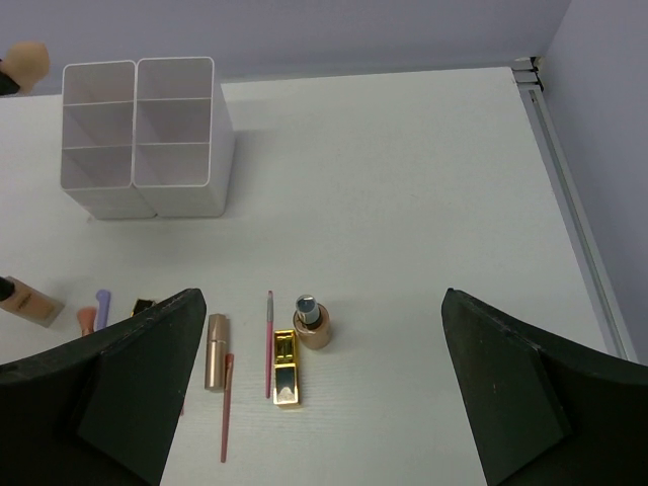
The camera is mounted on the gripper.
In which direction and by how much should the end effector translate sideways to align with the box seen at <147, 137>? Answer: 21.9 centimetres to the left
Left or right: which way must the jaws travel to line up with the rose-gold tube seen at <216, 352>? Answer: left
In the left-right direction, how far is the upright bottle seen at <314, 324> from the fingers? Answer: 0.6 centimetres to the left
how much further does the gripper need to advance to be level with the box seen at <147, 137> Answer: 34.1 centimetres
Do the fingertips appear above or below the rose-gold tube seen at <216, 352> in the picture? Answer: above
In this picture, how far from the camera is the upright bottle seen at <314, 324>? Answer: 38.0 centimetres
